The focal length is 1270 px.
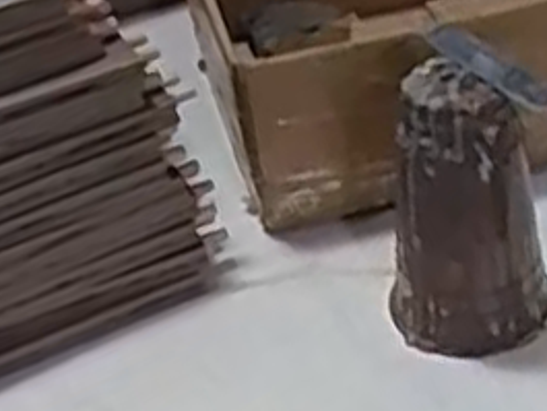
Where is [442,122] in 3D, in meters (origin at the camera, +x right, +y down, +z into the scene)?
(0.087, -0.042, 0.647)

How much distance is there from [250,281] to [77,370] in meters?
0.120

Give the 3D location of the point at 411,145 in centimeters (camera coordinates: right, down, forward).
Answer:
(7.3, -3.1, 66.5)

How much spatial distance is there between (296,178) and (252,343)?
0.112 m

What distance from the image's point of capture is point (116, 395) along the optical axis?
73.0 cm

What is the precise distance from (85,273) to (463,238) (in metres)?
0.225

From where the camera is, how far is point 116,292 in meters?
0.767

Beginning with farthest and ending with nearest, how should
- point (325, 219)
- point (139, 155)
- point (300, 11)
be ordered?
point (300, 11) > point (325, 219) > point (139, 155)

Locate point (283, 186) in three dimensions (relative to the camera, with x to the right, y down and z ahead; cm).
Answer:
(0.7, -1.2, 80.1)

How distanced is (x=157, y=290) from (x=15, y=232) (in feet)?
0.328

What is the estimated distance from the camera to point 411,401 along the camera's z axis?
0.702 m

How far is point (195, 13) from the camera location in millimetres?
976

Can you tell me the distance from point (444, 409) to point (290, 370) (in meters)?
0.093

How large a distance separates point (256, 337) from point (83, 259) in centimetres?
11.1

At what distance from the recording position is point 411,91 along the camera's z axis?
25.83 inches

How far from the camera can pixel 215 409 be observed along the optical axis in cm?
71.0

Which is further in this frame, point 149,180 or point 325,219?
point 325,219

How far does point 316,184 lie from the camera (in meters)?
0.802

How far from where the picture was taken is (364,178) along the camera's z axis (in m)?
0.807

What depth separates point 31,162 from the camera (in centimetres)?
71.4

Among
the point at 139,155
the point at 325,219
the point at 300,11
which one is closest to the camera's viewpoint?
the point at 139,155
